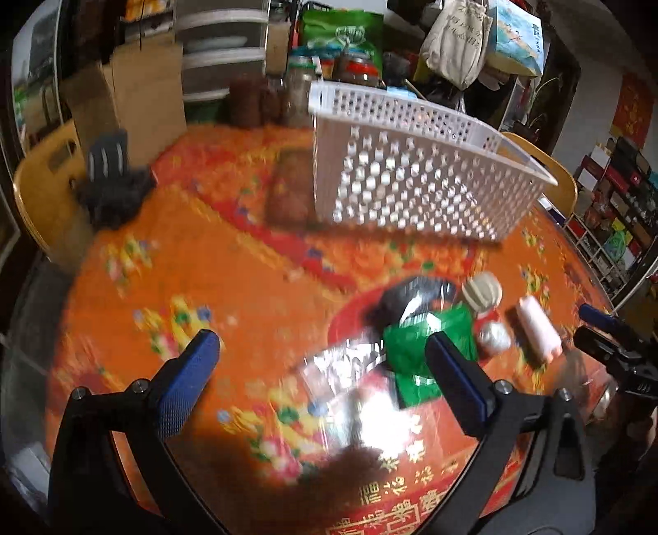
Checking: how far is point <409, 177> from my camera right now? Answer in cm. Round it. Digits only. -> 23
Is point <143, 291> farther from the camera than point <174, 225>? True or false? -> False.
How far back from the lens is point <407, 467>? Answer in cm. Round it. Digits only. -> 14
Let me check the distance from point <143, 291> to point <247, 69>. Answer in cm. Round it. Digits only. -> 60
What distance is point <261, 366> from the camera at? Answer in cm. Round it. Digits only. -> 19
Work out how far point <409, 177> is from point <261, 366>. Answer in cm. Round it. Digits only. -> 22
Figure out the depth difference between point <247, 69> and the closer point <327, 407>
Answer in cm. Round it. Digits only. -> 33
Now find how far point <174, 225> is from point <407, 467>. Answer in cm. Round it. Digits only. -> 35
